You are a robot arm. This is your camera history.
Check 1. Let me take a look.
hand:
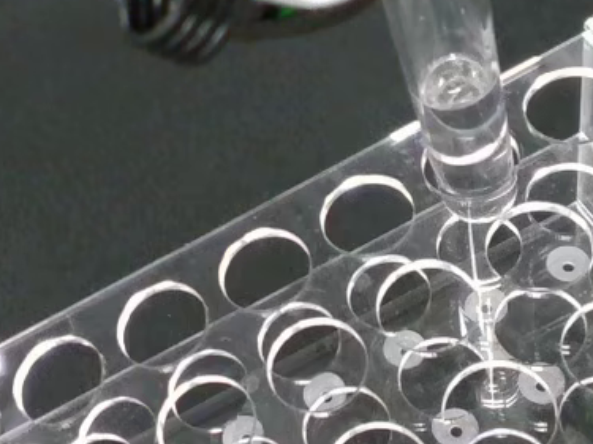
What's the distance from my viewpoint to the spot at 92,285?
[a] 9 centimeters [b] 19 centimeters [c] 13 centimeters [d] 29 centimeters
d
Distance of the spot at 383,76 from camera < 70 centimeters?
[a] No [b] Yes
b
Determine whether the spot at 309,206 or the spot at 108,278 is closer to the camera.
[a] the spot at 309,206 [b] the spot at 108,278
a
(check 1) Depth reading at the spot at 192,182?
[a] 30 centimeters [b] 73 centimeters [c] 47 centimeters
a
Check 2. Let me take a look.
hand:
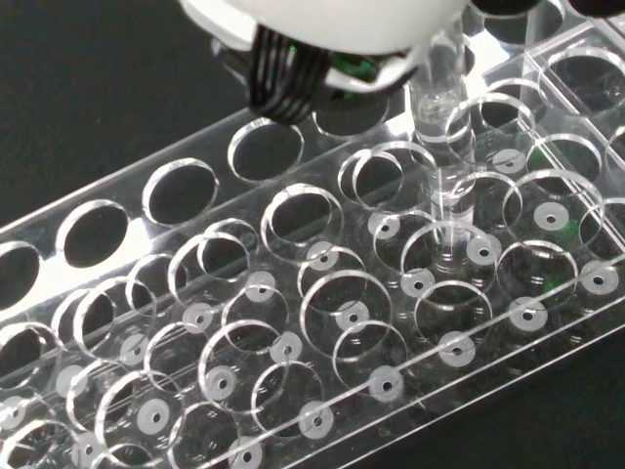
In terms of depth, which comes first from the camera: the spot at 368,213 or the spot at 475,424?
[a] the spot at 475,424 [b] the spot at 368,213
a
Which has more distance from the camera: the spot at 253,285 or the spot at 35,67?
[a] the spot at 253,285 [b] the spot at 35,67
b
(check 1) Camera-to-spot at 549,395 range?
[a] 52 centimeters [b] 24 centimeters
b
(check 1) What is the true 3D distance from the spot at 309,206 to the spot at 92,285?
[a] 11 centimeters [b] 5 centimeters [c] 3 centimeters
a
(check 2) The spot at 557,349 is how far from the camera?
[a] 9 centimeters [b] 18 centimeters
b
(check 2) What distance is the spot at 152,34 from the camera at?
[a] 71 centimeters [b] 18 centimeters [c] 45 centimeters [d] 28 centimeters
d
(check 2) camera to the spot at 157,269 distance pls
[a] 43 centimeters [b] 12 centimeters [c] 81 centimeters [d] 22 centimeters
d
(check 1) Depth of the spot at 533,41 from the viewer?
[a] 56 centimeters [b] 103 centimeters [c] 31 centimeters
c
